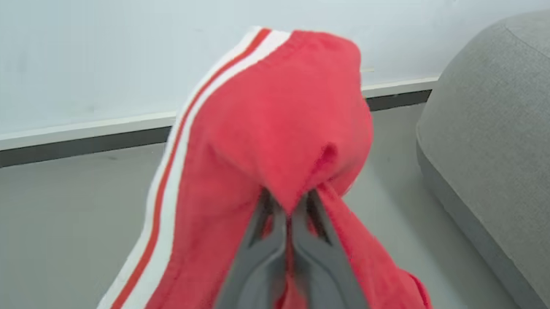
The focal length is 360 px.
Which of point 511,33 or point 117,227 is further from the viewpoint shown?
point 117,227

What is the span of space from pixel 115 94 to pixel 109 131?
0.07m

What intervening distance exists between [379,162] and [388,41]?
24.9 centimetres

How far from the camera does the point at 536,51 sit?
1.374ft

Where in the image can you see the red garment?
(265, 133)

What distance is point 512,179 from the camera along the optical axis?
0.44 metres

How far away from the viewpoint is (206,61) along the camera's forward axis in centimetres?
63.1

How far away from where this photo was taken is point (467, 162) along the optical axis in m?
0.50

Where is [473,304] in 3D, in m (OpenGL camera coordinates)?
(0.299, -0.227, -0.517)

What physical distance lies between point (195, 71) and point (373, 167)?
0.39 m

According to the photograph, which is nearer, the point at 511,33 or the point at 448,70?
the point at 511,33

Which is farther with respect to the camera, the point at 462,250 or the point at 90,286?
the point at 462,250

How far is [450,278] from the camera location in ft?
1.79

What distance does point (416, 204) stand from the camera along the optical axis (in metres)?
0.65

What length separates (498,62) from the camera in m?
0.45

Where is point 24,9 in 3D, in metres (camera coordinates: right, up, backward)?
(-0.346, 0.201, -0.492)

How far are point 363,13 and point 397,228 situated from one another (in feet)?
1.30

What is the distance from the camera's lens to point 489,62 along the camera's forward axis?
464 millimetres
